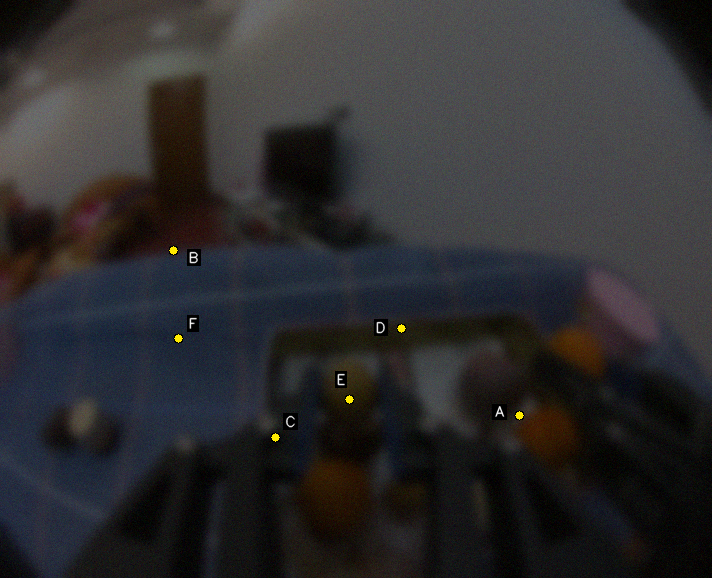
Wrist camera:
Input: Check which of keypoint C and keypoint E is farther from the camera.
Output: Keypoint E is the more distant one.
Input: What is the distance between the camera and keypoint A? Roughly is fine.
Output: 16 centimetres or so.
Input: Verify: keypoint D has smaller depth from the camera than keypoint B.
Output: yes
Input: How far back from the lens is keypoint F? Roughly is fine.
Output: Estimated at 19 centimetres.
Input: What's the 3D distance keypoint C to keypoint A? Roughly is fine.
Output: Best guess: 18 centimetres.
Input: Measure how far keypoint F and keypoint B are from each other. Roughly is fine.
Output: They're about 260 centimetres apart.
